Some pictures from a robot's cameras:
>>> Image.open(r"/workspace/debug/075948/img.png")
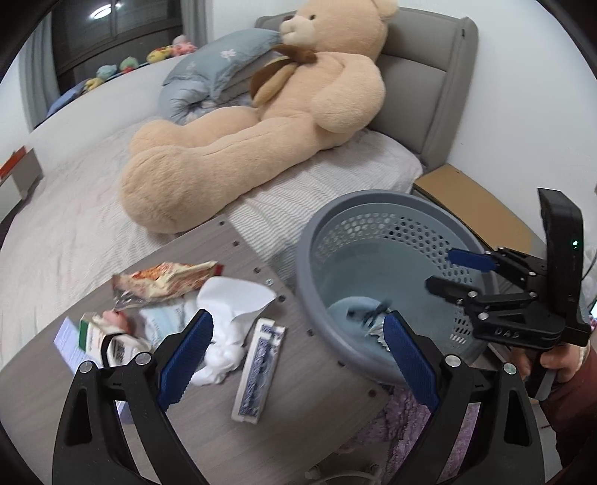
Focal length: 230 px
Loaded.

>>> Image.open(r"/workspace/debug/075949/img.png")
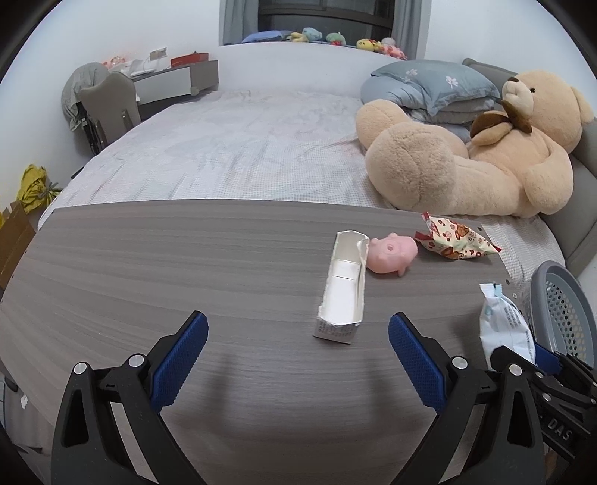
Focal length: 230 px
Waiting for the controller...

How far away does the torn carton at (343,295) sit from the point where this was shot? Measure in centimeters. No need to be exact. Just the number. 15
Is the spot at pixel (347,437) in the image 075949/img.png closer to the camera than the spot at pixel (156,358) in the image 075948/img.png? no
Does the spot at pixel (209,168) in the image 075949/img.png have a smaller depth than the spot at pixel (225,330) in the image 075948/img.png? no
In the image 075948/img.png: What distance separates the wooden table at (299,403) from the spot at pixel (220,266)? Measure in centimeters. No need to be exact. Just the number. 15
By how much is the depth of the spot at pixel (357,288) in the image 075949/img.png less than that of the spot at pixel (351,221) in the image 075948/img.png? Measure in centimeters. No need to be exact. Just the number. 18
